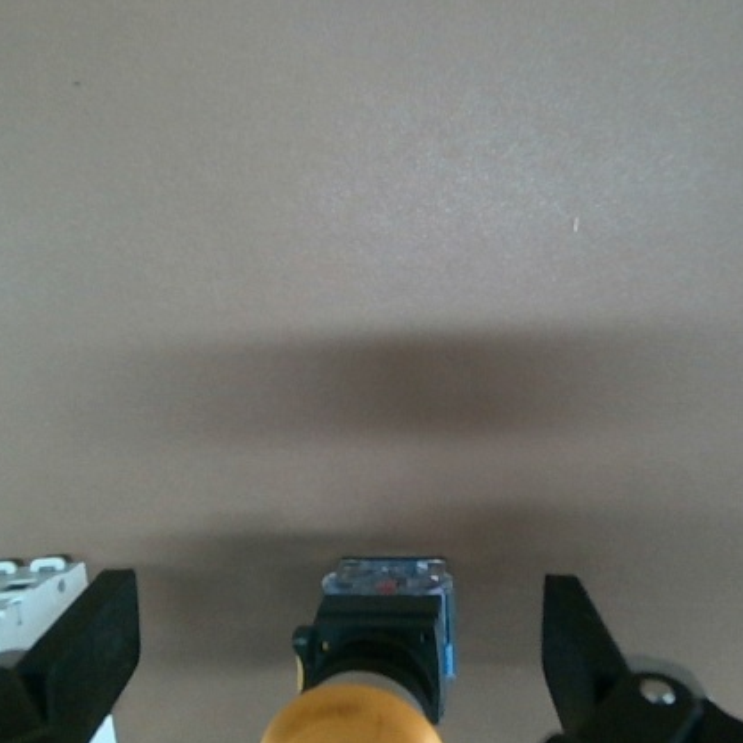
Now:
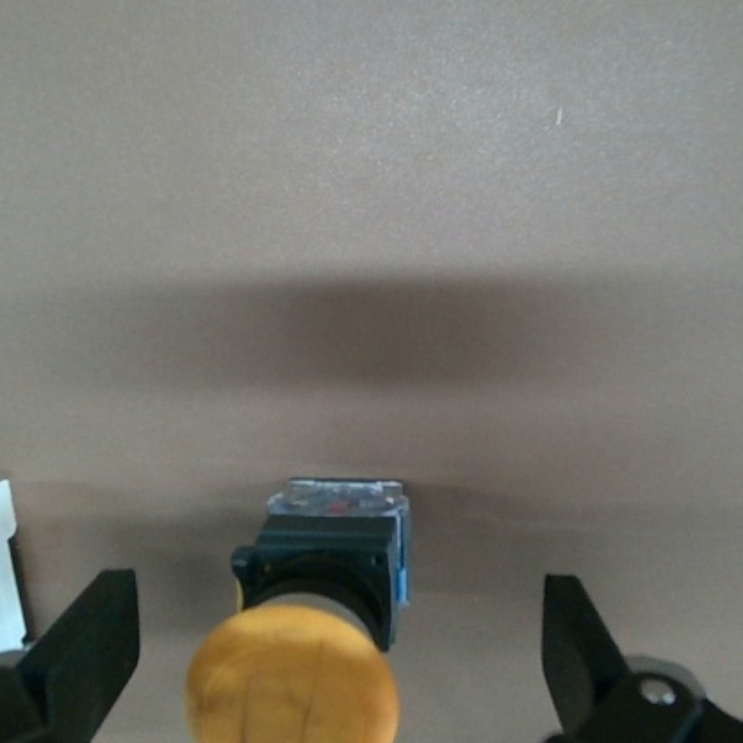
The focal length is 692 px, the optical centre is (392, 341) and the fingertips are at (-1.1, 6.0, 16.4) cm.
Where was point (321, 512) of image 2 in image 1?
[371, 591]
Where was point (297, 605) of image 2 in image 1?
[354, 684]
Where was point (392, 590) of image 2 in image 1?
[440, 665]
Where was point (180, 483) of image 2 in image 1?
[241, 563]
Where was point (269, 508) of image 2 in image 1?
[324, 588]
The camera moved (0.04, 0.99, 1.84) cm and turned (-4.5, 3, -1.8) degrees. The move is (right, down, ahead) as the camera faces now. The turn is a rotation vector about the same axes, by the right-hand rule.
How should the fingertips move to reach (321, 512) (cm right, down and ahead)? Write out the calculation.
Same point in image 1: (371, 591)
Lens distortion: small
Corrected for the turn = (371, 591) rotated by (4.5, -3, 1.8) degrees = (329, 531)
Disparity in y = 531 - 512 = 19 px
Pixels from centre = 531 - 341 = 190 px
Depth = (focal length * move down - pixels from centre * move ahead) / disparity = (692 * 0.99 - 190 * 1.84) / 19 = (685.08 - 349.6) / 19 = 335.48 / 19 = 17.7 cm
Right of the camera = (x - centre x) * depth / focal length = (321 - 392) * 17.7 / 692 = -1.8 cm
Down from the camera = (y - centre y) * depth / focal length = (512 - 341) * 17.7 / 692 = 4.4 cm
From the fingertips = (right, down, depth) - fingertips = (-1.8, 4.4, 17.7) - (-1.1, 6.0, 16.4) = (-0.7, -1.6, 1.3) cm
Would the fingertips close on that exact spot? maybe
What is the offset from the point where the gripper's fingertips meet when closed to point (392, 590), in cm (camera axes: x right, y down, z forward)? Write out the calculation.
Same point in image 1: (440, 665)
Lens distortion: small, but there's too little parallax to triangulate reliably
Depth by eye ~ 15.8 cm
Right of the camera = (x - centre x) * depth / focal length = (392 - 392) * 15.8 / 692 = 0.0 cm
Down from the camera = (y - centre y) * depth / focal length = (590 - 341) * 15.8 / 692 = 5.7 cm
From the fingertips = (right, down, depth) - fingertips = (0.0, 5.7, 15.8) - (-1.1, 6.0, 16.4) = (1.1, -0.3, -0.6) cm
Would the fingertips close on that exact spot? yes
